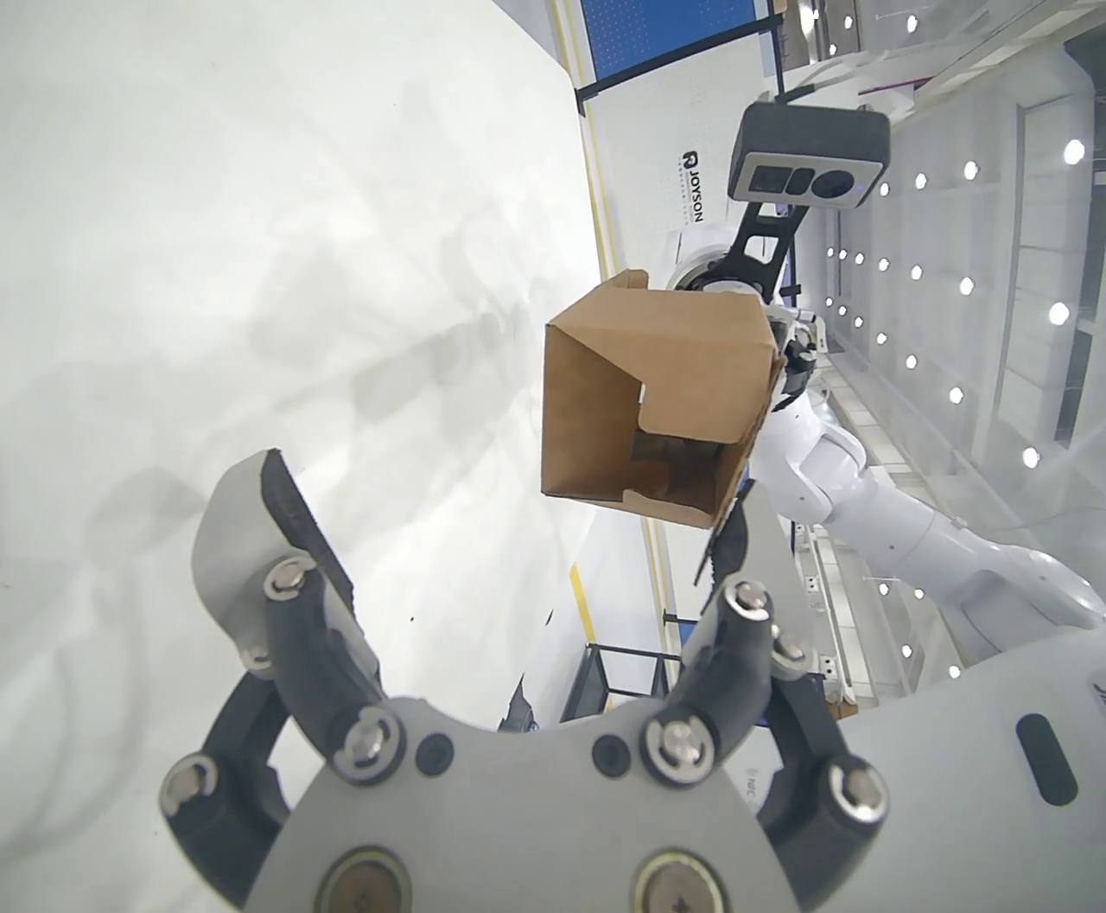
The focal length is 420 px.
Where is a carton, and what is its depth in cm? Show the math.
Position in the image: (657, 371)
Edges: (544, 373), (763, 419)
Apparent size = sqrt((763 - 544)^2 + (419 - 373)^2) = 224 px
Actual size ≈ 8.1 cm
Distance from the camera = focal length * actual size / apparent size = 420 * 8.1 / 224 = 15.2 cm
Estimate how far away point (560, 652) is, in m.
1.93
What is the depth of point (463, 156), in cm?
31.8
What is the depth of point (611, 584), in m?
2.65
